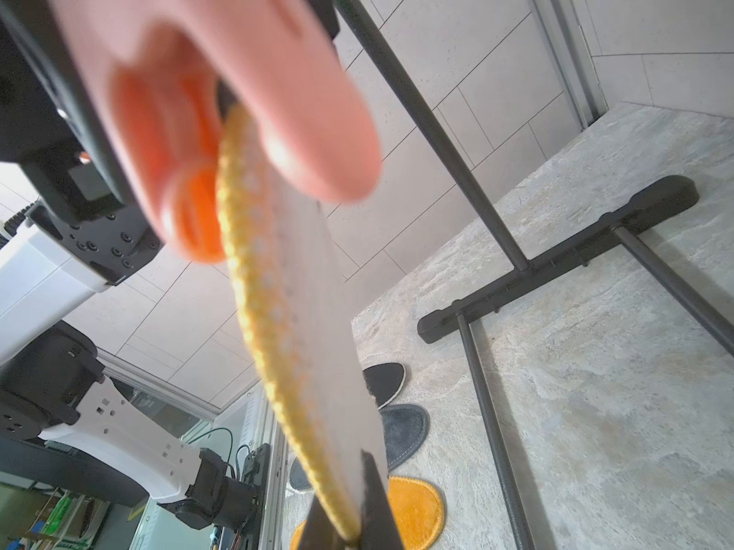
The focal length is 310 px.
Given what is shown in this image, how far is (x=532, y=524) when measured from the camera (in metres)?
0.264

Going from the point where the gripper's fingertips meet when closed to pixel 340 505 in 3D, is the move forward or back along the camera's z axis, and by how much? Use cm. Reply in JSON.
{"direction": "back", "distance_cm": 3.1}

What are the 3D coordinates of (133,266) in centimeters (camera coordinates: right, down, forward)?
(-17.7, -0.6, 22.2)

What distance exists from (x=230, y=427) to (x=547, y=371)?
722 mm

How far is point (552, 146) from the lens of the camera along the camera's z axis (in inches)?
22.53

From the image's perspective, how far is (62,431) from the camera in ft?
1.013

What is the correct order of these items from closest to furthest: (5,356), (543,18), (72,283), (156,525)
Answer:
(72,283) < (5,356) < (543,18) < (156,525)

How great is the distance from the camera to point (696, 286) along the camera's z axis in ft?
0.962

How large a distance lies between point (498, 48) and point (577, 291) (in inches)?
14.27

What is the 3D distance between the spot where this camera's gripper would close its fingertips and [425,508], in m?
0.299

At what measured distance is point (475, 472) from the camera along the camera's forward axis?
31.7 cm

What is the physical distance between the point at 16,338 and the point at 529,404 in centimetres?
48.0

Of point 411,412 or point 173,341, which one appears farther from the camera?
point 173,341

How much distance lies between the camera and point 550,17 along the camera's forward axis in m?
0.461

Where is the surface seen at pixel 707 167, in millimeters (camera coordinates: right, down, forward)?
(349, -102, 350)

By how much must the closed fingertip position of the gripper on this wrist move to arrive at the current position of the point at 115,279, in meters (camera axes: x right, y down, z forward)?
(-0.189, -0.052, 0.134)

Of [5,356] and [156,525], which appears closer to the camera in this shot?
[5,356]

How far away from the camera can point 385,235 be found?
63.7 cm

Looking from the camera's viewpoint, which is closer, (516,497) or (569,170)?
(516,497)

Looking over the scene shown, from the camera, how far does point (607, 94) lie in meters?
0.497

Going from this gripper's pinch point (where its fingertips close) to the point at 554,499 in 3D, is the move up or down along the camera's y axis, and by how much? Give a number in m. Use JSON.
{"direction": "down", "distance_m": 0.123}

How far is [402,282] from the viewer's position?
60.4 cm

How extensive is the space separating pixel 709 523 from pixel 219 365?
0.835 metres

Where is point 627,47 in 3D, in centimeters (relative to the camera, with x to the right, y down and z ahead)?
(31.6, -25.8, 41.5)

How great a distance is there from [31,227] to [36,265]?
0.028 meters

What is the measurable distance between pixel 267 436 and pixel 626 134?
2.443 ft

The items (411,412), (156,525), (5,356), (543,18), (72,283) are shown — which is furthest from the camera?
(156,525)
